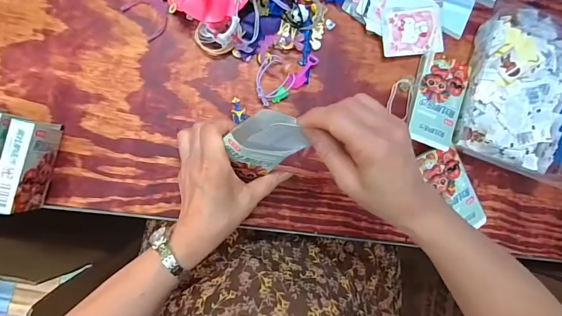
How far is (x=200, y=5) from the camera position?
16.88 inches

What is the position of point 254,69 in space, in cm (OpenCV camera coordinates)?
(-3.3, -11.2, 47.8)

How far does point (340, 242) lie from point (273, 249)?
0.321 ft

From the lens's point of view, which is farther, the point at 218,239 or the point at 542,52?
the point at 542,52

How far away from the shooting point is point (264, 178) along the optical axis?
1.296 ft

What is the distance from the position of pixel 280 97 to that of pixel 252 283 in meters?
0.226

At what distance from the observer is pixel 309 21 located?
0.488 m

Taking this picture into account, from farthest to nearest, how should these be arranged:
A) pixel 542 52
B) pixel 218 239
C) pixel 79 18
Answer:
pixel 542 52 > pixel 79 18 > pixel 218 239

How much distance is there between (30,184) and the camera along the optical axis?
0.399 meters

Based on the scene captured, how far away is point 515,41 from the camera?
0.483 meters

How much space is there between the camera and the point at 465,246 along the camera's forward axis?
1.066 ft

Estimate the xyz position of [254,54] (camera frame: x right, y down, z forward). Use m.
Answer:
(-0.032, -0.130, 0.474)

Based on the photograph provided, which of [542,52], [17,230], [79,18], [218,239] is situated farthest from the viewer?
[17,230]

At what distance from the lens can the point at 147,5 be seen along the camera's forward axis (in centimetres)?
46.1

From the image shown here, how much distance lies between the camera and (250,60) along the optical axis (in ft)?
1.566

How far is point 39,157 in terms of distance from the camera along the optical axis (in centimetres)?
40.3

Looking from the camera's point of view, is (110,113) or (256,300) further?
(110,113)

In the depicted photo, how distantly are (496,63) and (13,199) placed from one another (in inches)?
22.87

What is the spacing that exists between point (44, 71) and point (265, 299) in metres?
0.362

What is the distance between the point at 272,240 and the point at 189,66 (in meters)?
0.254

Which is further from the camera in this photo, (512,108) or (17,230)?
(17,230)

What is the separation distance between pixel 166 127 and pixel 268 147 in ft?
0.523

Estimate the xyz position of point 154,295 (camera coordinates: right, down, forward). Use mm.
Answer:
(-116, 126, 351)
